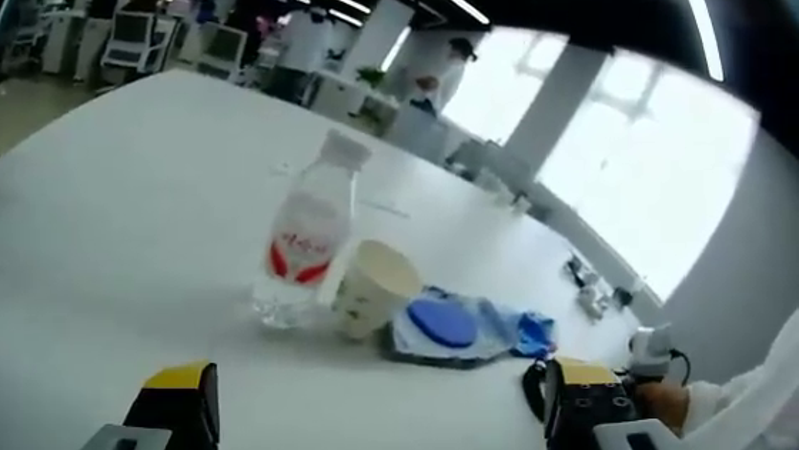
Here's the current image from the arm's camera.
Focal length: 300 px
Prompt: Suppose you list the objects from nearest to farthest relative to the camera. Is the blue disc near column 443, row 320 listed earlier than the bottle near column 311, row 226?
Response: no

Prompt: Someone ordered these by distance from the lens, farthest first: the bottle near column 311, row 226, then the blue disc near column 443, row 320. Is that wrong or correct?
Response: wrong

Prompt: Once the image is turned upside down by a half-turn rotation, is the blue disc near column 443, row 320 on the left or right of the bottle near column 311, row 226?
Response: left

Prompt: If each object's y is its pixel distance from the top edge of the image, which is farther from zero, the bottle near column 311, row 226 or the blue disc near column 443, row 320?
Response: the blue disc

